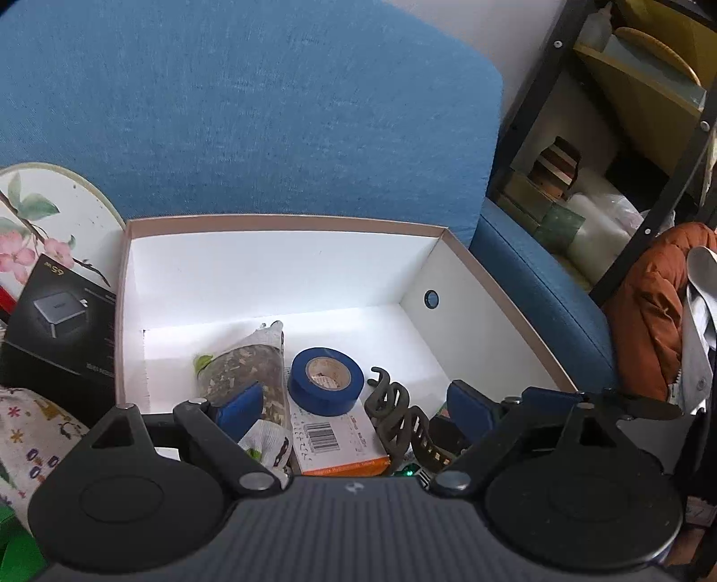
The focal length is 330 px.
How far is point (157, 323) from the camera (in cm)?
24.8
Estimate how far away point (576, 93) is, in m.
0.43
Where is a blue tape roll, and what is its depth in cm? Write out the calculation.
Position in the image: (334, 388)
Endpoints: (291, 372), (360, 391)
Size in the image = √((360 - 291)² + (391 - 372)²) = 72 px
Actual size ≈ 5.0 cm
Distance from the camera = focal length · actual size / size in the image = 330 · 5.0 / 72 = 22.9 cm
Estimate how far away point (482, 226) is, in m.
0.40
